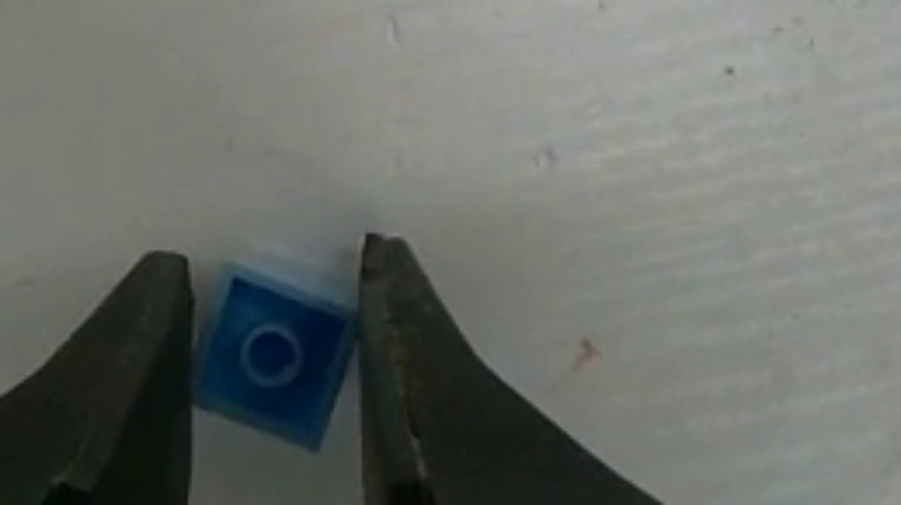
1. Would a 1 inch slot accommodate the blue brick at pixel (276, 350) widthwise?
yes
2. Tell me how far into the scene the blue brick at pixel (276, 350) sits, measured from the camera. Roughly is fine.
Close to 6 inches.
